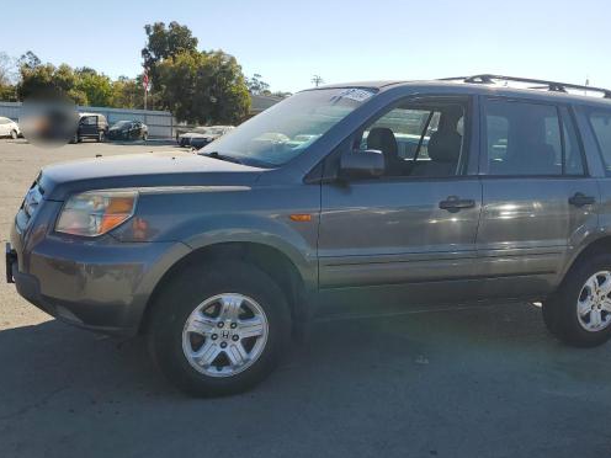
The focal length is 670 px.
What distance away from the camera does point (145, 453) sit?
132 inches

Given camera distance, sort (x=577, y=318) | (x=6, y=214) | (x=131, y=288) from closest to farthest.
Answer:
(x=131, y=288)
(x=577, y=318)
(x=6, y=214)

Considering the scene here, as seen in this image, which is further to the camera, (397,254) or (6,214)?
(6,214)

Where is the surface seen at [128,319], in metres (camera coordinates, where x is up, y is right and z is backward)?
(-0.51, -0.98, -3.74)

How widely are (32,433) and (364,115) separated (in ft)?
8.87

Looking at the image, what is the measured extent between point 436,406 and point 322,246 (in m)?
1.22

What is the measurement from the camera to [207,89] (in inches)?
1971

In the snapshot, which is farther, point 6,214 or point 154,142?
point 154,142

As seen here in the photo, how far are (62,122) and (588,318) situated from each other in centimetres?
704

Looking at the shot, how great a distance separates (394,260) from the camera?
434 cm

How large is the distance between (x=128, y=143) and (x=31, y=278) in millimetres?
37261

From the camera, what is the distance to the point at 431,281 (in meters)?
4.50

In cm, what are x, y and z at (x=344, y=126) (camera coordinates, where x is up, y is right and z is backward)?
(66, 25, -431)

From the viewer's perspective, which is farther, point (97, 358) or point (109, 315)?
point (97, 358)

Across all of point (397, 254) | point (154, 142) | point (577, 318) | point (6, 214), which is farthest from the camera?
point (154, 142)

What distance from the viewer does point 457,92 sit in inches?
186

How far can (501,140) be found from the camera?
4.82m

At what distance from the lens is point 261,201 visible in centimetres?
396

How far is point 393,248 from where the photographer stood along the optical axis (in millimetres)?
4328

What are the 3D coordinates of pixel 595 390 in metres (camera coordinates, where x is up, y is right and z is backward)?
(-1.11, 1.98, -4.45)

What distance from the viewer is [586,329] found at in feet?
17.2

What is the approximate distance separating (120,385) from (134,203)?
3.94ft

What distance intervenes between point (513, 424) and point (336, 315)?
127 cm
